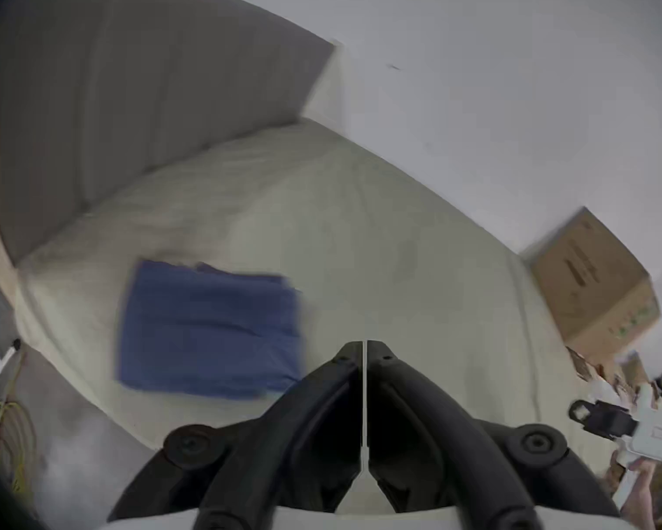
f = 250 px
Which one is farther, camera-wise: the surface at 322,307 or the surface at 579,275? Answer in a sentence.
When the surface at 322,307 and the surface at 579,275 are compared by camera distance, the farther is the surface at 579,275.
What is the depth separation between the surface at 219,120 and the surface at 542,194, the farther of the two in centimeters? Answer in a sentence.
The surface at 542,194 sits deeper in the scene than the surface at 219,120, by 40.0 cm.
The surface at 248,190 vs the surface at 493,143: is the first one nearer the camera? Answer yes or no.
yes
Less than 71 cm from the camera: is that where the surface at 519,270 is? Answer yes or no.
no
Distance of the surface at 219,120 relative to the surface at 579,275 in centimeters? Answer in a sentence.
Measured in 3D, the distance from the surface at 579,275 to the surface at 219,120 is 154.6 cm.
